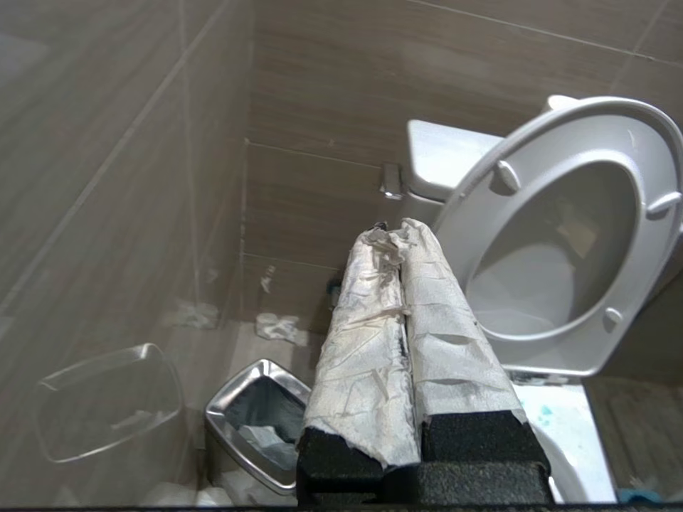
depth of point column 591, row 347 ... 79.0 centimeters
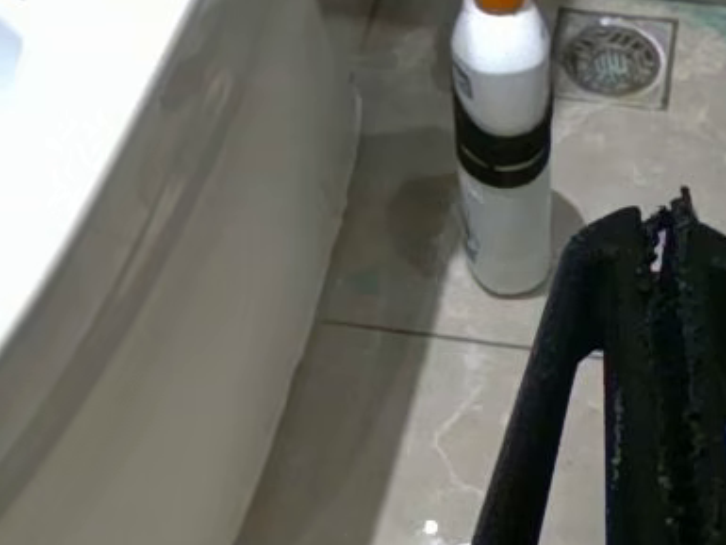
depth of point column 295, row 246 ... 86.1 centimeters
